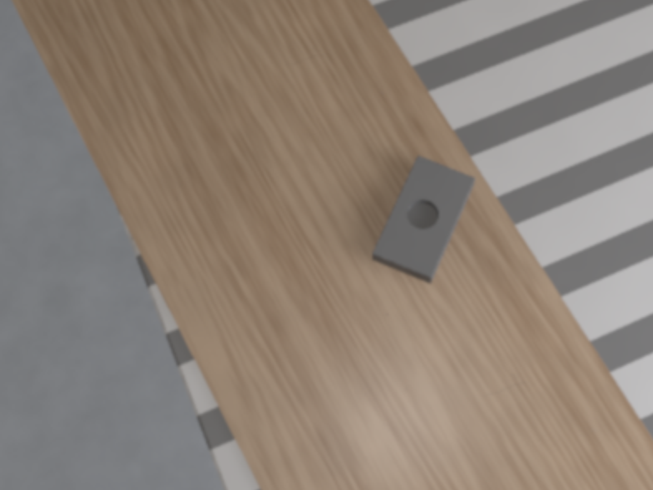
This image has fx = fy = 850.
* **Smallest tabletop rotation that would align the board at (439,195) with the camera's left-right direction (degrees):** 65
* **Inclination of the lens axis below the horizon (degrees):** 69
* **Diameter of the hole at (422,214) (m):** 0.019
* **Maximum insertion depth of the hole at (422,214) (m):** 0.006
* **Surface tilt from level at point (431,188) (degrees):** 0
